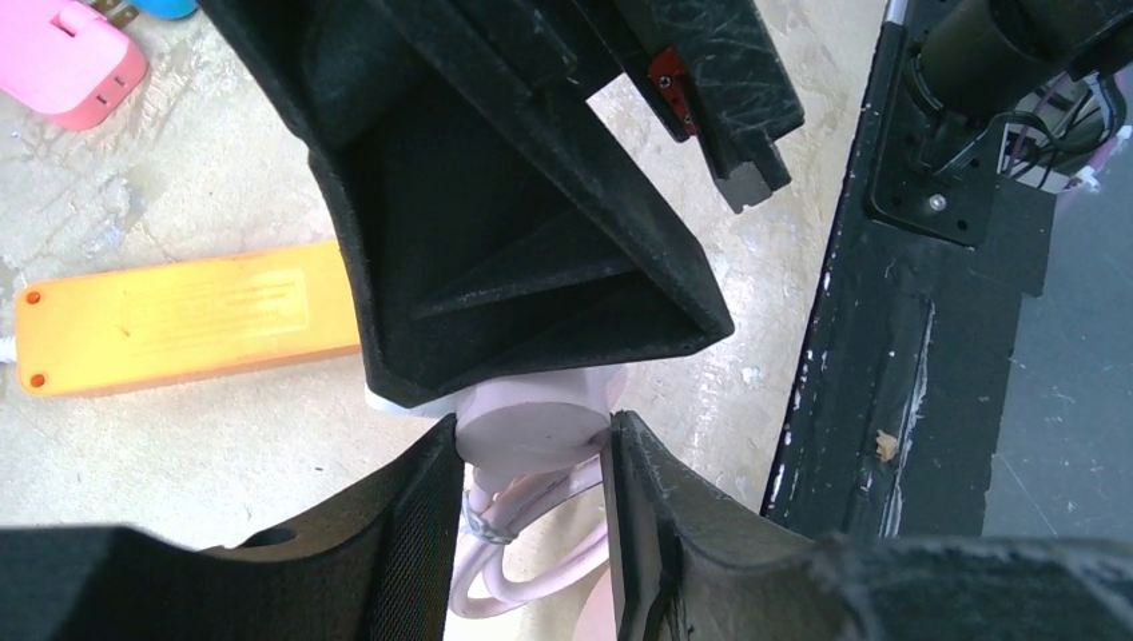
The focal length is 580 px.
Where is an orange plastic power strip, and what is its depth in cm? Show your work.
Pixel: (202, 319)
Edges: (176, 264), (192, 379)
Size in pixels = √((192 - 176)² + (379 - 264)²) = 116 px
Actual size ≈ 5.1 cm
Depth = focal length · actual size / size in pixels = 580 · 5.1 / 116 = 25.5 cm
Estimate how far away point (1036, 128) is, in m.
0.335
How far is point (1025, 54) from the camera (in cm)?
26.9
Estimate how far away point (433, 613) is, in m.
0.109
